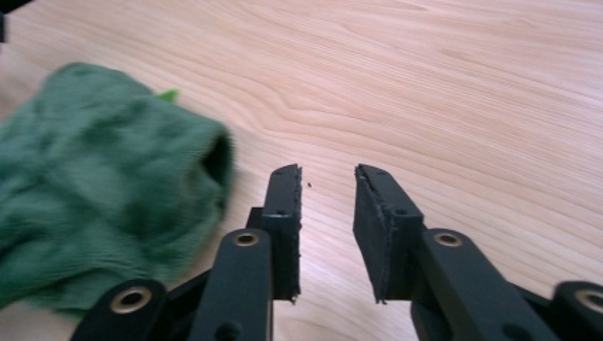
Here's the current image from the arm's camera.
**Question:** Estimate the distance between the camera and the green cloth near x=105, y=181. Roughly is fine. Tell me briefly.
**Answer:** Looks like 153 mm.

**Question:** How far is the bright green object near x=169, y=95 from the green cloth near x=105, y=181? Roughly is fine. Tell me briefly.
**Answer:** About 117 mm, straight-line.

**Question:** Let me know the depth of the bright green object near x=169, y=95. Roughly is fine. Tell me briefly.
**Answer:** It's about 250 mm away.

